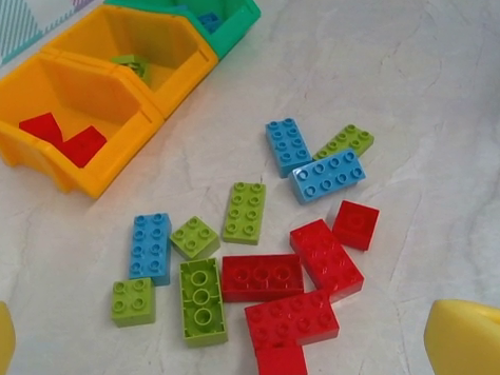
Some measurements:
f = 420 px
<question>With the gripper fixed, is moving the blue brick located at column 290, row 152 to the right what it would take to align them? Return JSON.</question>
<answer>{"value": false}</answer>
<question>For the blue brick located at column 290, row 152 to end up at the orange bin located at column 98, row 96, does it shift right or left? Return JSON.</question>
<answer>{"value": "left"}</answer>
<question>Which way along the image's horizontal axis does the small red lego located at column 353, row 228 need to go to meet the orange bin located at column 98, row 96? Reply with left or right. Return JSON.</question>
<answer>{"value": "left"}</answer>
